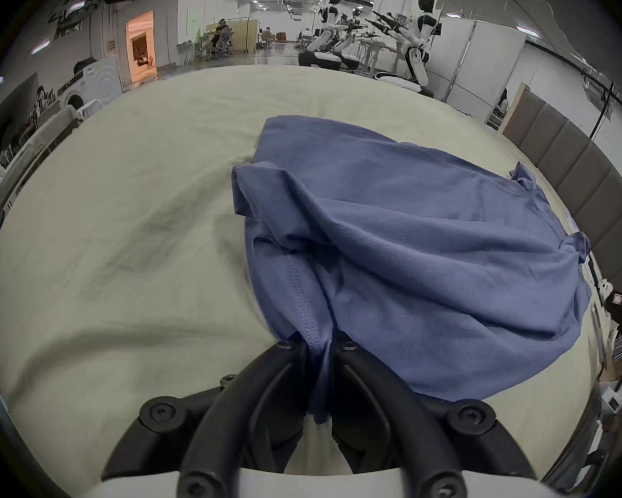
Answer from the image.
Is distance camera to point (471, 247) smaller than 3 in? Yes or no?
no
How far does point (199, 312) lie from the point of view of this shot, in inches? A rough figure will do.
4 in
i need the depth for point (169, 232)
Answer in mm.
116 mm
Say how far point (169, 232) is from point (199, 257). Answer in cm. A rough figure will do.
3 cm
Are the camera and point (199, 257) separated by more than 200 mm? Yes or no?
no
